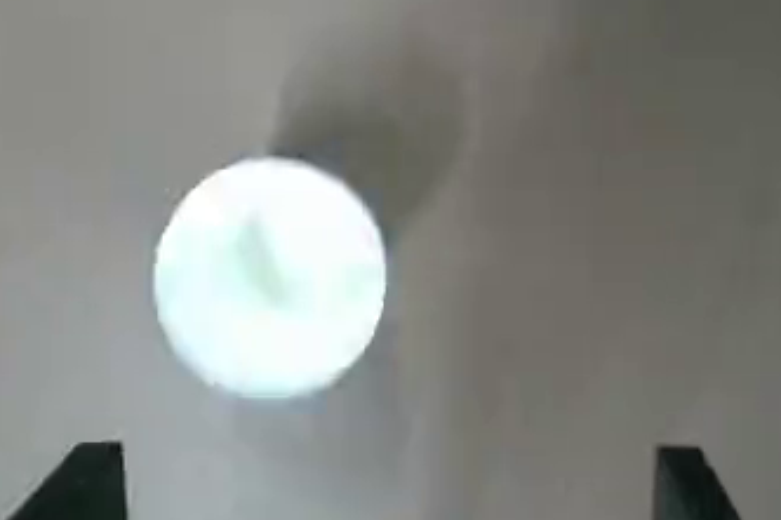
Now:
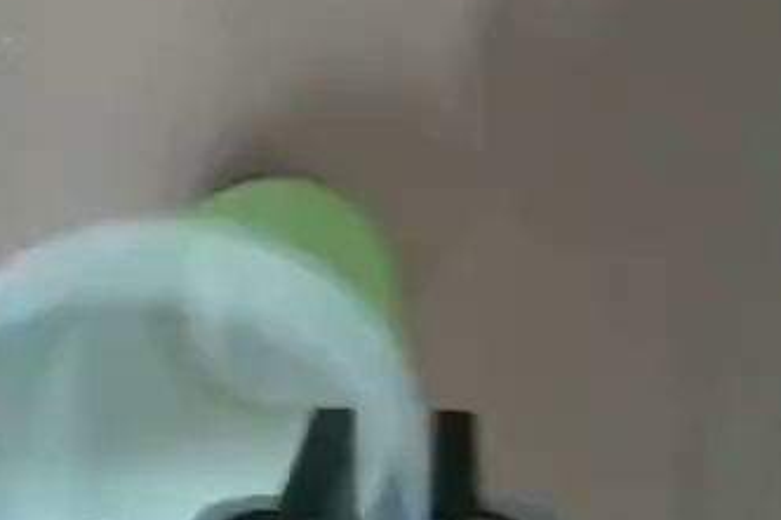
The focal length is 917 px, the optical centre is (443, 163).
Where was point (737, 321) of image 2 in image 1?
[552, 289]
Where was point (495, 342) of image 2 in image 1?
[413, 306]
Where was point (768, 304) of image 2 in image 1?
[569, 279]
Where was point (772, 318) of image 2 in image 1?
[572, 287]
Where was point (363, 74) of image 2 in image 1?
[334, 154]
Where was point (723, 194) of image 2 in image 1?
[540, 216]
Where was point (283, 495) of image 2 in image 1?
on the gripper
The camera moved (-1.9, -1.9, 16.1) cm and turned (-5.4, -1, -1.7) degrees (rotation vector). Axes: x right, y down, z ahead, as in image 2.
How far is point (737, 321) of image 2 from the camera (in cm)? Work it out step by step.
Match in image 1: (552, 289)
Lens distortion: small
With the camera's turn undone = (552, 289) rotated by (5.4, 1, 1.7) degrees = (565, 205)
Parallax in x = 565 - 737 = -172 px
Pixels from centre = 565 - 443 = 122 px
Depth = (focal length · move right - pixels from centre · move ahead) / parallax = (917 · (-1.9) - 122 · 16.1) / (-172) = (-1742.3 - 1964.2) / (-172) = -3706.5 / (-172) = 21.5 cm
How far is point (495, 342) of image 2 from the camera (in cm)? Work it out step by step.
Match in image 1: (413, 306)
Lens distortion: small
With the camera's turn undone = (413, 306) rotated by (5.4, 1, 1.7) degrees = (426, 218)
Parallax in y = 218 - 342 = -124 px
Pixels from centre = 218 - 163 = 55 px
Depth = (focal length · move down - pixels from centre · move ahead) / parallax = (917 · (-1.9) - 55 · 16.1) / (-124) = (-1742.3 - 885.5) / (-124) = -2627.8 / (-124) = 21.2 cm
